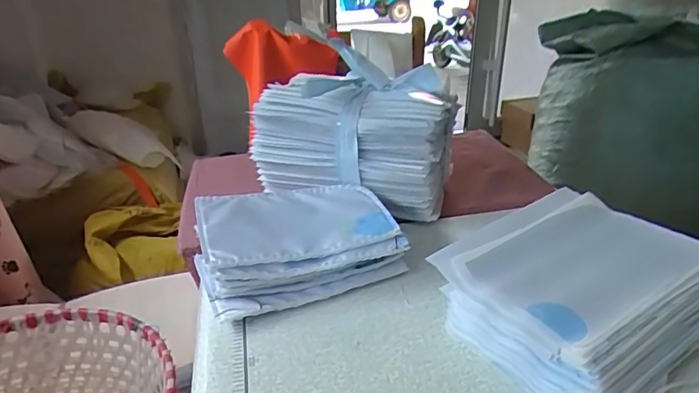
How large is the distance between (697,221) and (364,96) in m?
1.810

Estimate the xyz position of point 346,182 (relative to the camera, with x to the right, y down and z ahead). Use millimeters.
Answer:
(-3, -17, 634)

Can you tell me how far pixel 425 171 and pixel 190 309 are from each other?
84.5 centimetres

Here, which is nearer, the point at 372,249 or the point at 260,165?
the point at 372,249

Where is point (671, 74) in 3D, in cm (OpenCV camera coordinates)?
(111.8, -42.3, 177.1)

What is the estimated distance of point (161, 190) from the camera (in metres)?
1.802

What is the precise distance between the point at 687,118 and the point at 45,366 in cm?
204.0

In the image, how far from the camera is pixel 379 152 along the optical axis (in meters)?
0.603

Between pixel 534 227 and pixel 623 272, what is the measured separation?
9.3 centimetres

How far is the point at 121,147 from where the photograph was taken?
1721 mm

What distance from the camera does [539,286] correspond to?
1.485 ft

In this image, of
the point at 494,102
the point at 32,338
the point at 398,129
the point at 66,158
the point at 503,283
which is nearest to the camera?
the point at 503,283

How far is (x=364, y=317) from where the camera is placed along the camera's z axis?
510mm

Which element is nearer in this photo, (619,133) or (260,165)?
(260,165)

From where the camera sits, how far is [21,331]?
84.8 cm

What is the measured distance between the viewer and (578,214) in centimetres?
54.7

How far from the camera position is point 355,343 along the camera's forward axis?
0.477 meters

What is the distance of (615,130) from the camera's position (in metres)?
1.869

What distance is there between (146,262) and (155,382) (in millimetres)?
760

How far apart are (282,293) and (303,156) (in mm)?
193

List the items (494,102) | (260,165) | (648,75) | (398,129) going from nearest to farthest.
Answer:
(398,129), (260,165), (648,75), (494,102)

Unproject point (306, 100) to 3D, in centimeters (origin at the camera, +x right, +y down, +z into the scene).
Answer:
(-5.1, -11.4, 60.8)

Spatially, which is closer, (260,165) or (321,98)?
(321,98)
